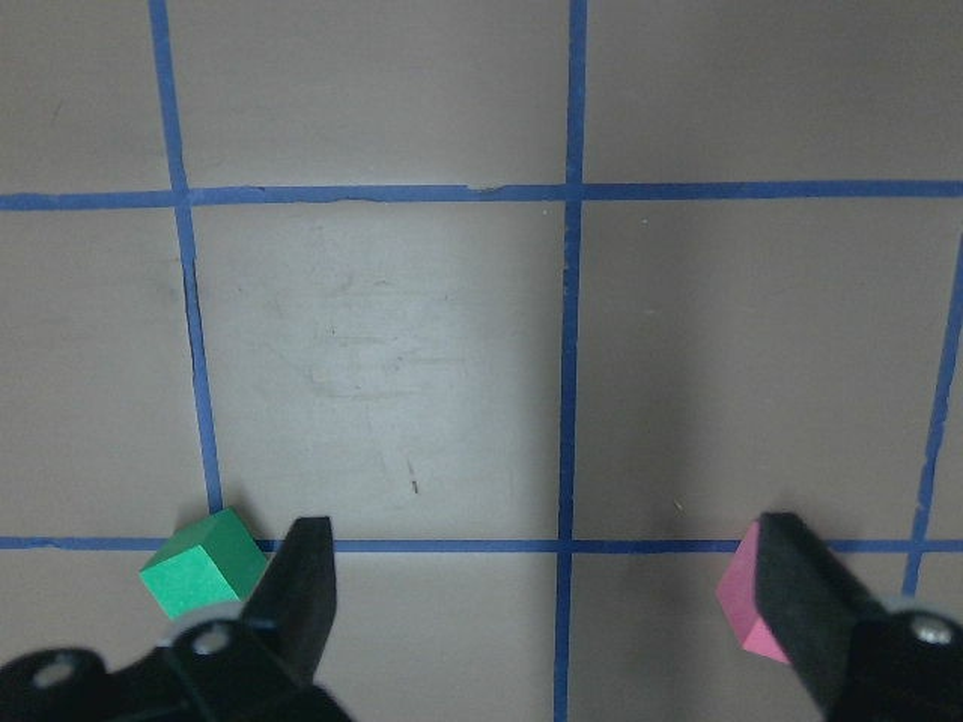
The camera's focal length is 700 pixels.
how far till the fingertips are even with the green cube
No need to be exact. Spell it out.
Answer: twenty-five centimetres
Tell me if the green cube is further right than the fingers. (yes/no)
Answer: no
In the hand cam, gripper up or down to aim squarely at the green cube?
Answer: down
